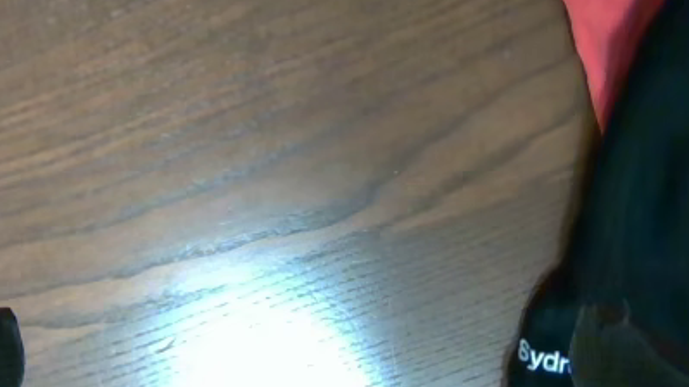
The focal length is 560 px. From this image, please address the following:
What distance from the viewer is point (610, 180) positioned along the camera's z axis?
245 mm

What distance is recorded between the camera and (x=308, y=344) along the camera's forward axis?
271mm

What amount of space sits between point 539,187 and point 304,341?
0.423 ft

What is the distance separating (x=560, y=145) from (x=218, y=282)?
0.546ft

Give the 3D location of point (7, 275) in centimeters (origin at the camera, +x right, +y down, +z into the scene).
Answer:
(-16.0, 3.9, 25.5)

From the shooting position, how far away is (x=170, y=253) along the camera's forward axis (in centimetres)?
25.7

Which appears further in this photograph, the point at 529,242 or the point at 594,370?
the point at 529,242

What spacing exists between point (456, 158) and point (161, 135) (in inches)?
5.22

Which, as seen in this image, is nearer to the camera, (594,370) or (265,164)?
(594,370)

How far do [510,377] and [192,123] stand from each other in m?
0.19

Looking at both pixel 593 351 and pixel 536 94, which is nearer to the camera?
pixel 593 351

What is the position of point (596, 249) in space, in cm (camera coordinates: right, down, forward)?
(10.7, 2.3, 25.3)

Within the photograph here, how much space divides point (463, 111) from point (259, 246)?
0.11 m

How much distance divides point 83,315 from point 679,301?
268 millimetres

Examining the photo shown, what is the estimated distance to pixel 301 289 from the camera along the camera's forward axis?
26.5cm

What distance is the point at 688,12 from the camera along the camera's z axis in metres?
0.22

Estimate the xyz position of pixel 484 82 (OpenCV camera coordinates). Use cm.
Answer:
(6.0, -4.9, 24.8)

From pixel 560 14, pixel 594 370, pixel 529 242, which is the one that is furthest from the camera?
pixel 529 242

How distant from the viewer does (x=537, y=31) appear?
245 mm

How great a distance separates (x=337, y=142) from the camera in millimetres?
250

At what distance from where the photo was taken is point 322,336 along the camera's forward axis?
270mm

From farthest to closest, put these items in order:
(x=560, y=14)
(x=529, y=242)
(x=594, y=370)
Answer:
1. (x=529, y=242)
2. (x=560, y=14)
3. (x=594, y=370)

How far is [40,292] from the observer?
258 mm
